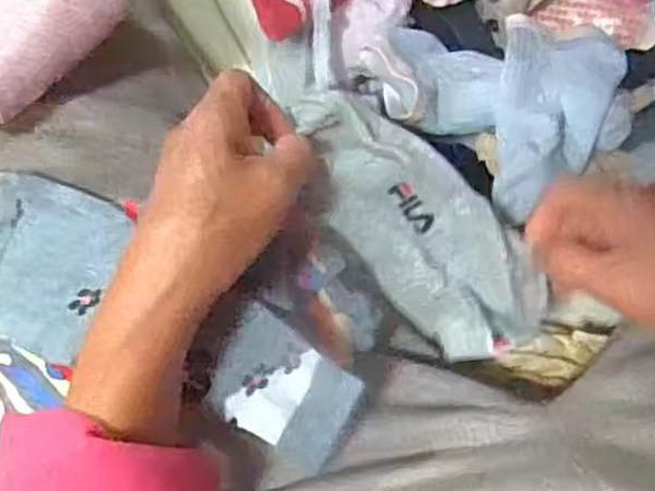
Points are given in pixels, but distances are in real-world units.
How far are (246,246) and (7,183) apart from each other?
15.6cm

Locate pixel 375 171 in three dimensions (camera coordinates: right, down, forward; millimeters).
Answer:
(25, -38, 421)

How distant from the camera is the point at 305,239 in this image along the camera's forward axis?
437mm

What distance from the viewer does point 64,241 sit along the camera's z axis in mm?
408

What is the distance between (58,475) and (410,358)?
0.657 feet

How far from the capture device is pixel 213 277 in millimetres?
342

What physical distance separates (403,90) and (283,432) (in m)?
0.228

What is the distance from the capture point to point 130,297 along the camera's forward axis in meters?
0.333

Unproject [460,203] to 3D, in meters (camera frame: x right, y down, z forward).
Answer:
(0.069, -0.022, 0.428)

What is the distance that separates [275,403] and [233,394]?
0.068 feet

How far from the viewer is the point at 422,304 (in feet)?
1.405

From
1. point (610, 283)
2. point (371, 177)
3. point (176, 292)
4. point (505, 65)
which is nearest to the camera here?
point (176, 292)

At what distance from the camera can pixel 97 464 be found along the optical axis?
12.34 inches

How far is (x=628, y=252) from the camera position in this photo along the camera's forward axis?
37.0 centimetres

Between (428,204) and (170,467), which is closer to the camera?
(170,467)

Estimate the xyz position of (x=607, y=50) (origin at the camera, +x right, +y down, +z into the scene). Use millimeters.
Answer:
(172, -120, 507)

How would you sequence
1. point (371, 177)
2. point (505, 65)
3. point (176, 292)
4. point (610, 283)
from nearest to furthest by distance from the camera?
point (176, 292) < point (610, 283) < point (371, 177) < point (505, 65)

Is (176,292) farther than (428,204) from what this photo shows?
No

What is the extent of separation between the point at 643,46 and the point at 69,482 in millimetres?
435

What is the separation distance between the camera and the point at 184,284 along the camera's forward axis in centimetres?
33.2

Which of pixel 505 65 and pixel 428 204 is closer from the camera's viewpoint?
pixel 428 204

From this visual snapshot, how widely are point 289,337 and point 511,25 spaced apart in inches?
10.27

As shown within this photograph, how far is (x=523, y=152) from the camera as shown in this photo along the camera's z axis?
0.464m
